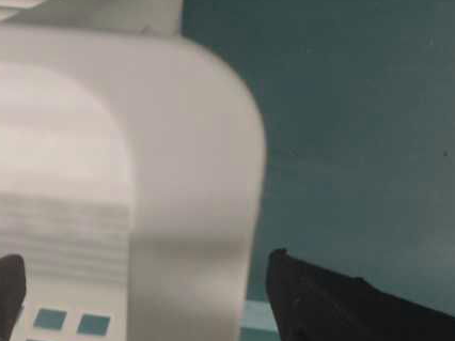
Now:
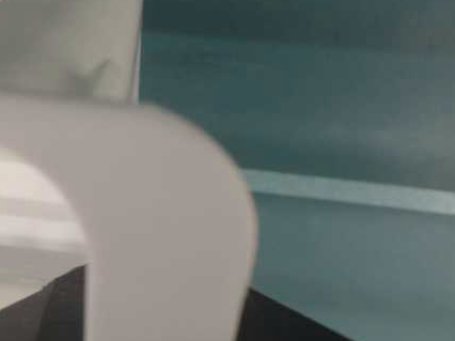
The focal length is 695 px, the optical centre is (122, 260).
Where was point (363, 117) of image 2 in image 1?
out of view
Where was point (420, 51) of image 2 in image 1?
out of view
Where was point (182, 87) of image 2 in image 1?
hidden
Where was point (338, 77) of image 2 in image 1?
out of view
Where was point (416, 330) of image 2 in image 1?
out of view
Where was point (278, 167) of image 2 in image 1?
hidden
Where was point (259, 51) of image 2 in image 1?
[344, 148]
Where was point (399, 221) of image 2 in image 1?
out of view
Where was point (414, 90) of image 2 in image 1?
out of view
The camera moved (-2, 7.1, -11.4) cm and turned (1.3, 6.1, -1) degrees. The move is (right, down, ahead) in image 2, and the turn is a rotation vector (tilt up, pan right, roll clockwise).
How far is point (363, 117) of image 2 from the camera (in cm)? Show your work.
Match in image 1: out of view, so can't triangulate
Estimated depth ≈ 33.6 cm
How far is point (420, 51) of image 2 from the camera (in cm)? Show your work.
Match in image 1: out of view, so can't triangulate
Estimated depth ≈ 31.7 cm
